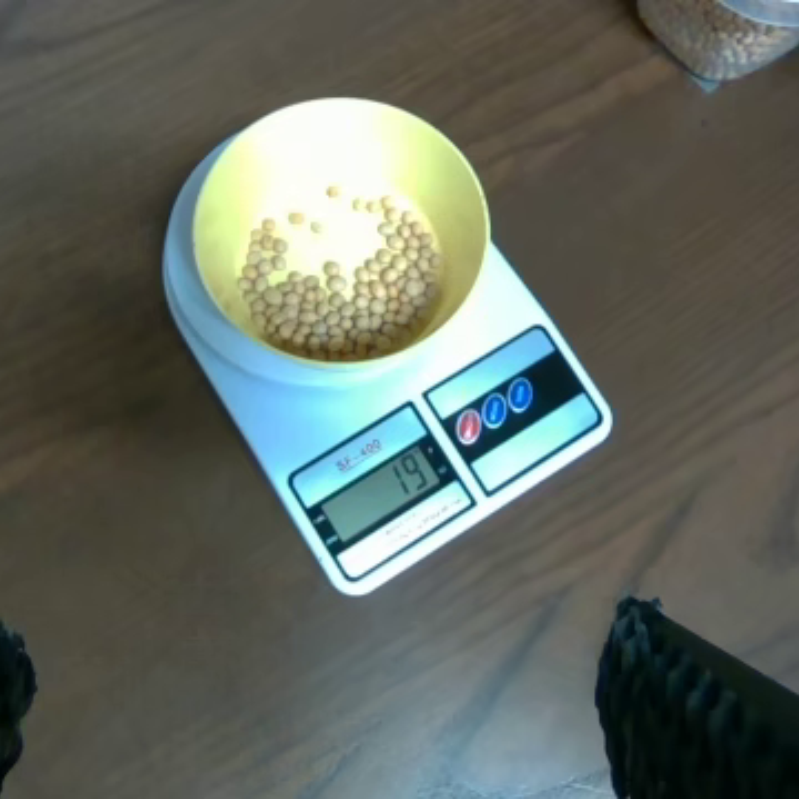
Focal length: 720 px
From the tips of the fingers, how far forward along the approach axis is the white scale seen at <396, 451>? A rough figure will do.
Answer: 21 cm
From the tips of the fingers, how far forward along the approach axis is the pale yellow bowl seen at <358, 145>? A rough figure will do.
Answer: 27 cm
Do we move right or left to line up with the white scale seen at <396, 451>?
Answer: Right
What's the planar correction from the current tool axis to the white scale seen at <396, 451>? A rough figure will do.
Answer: Right by 4 cm, down by 9 cm
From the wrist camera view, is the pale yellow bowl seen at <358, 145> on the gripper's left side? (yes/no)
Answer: No
